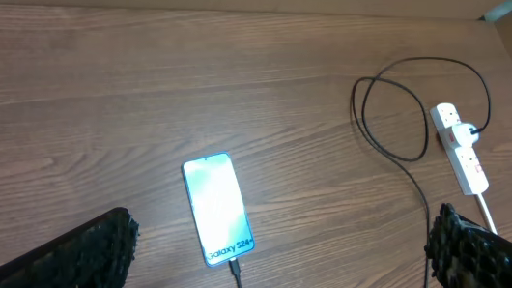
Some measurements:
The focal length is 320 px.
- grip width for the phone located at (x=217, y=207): 0.076 meters
